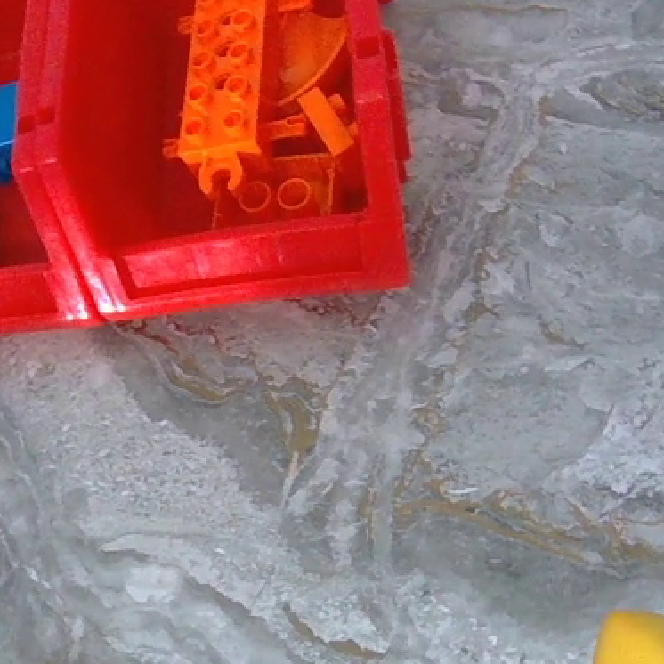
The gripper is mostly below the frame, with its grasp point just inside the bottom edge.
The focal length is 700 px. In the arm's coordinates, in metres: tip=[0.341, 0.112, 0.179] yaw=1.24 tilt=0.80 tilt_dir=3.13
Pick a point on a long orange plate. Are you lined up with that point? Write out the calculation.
Long orange plate: pixel (228, 61)
Going straight down, the gripper lands at: (426, 624)
Gap right in the image ≈ -0.052 m
Gap up in the image ≈ 0.208 m
Image right, in the arm's axes = (cos(yaw), sin(yaw)) = (cos(1.24), sin(1.24)) = (0.325, 0.946)
Image up, in the arm's axes = (-sin(yaw), cos(yaw)) = (-0.946, 0.325)
Move = gap right × image right + gap up × image up = -0.052 × (0.325, 0.946) + 0.208 × (-0.946, 0.325) = (-0.214, 0.018) m
New position = tip + move = (0.341, 0.112) + (-0.214, 0.018) = (0.127, 0.130) m
Length of the move = √((-0.214)² + 0.018²) = 0.215 m
Lined up (within 0.02 m)? 0.215 ≥ 0.02, so no
